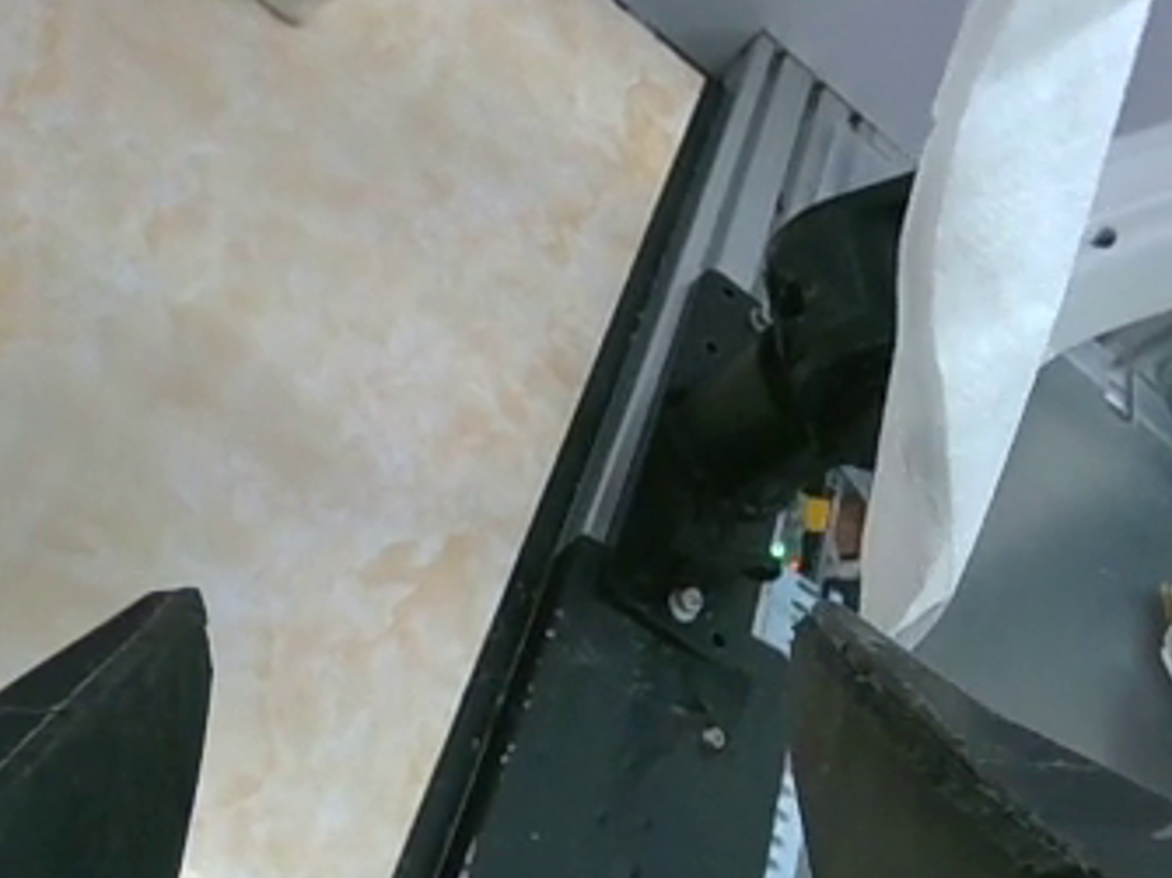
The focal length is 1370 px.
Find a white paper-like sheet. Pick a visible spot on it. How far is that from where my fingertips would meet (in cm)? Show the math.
Where the fingertips would meet: at (488, 636), depth ≈ 14.9 cm
White paper-like sheet: at (1033, 89), depth ≈ 9.6 cm
Ahead = object depth - fingertip depth = 9.6 - 14.9 = -5.3 cm
Right of the fingertips ≈ 3.8 cm
Down from the fingertips ≈ -4.5 cm
Total distance = sqrt(ahead^2 + right^2 + down^2) = sqrt((-5.3)^2 + 3.8^2 + (-4.5)^2) = 7.9 cm
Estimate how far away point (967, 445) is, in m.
0.110
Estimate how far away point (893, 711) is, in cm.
10.9
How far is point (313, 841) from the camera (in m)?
0.420
